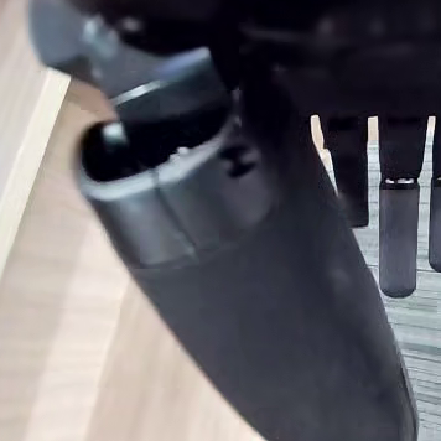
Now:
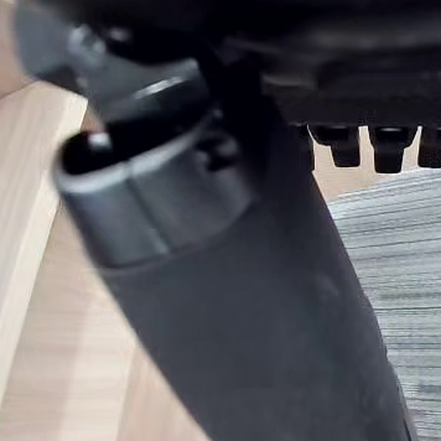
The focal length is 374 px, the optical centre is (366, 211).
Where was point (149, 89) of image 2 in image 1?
moved
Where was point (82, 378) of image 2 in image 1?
[76, 293]
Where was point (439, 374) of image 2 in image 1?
[424, 334]
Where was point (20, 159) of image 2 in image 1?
[23, 58]
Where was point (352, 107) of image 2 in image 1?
on the gripper
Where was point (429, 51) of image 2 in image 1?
on the gripper
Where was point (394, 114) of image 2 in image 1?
on the gripper
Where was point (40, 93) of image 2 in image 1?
out of view
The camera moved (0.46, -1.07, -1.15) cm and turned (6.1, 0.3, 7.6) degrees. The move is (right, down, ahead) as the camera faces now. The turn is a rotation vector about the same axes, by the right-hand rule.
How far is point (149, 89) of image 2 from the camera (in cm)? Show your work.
In image 1: it moved, so can't triangulate
Depth by eye ~ 5.1 cm
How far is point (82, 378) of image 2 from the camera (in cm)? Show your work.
In image 1: (76, 293)
Lens distortion: small
Corrected for the turn = (76, 293) rotated by (-6.1, -0.3, -7.6) degrees = (79, 376)
Disparity in x = 79 - 82 = -3 px, too small to triangulate
Depth by eye ~ 65.6 cm
